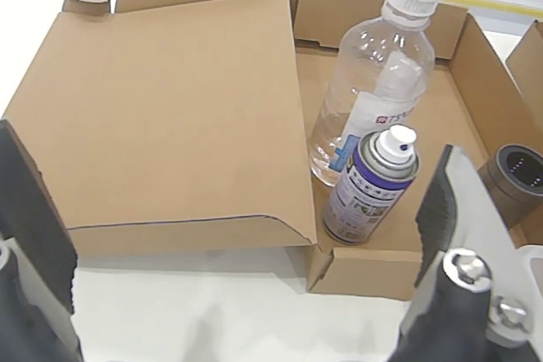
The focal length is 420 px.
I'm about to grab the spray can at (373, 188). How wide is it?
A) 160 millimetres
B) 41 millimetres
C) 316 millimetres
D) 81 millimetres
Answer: B
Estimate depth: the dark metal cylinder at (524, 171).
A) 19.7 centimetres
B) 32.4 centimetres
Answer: B
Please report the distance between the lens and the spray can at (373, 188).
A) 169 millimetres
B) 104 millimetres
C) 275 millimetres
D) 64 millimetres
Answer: C
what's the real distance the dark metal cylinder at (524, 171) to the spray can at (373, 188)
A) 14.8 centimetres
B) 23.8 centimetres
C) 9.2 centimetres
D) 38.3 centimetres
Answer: A
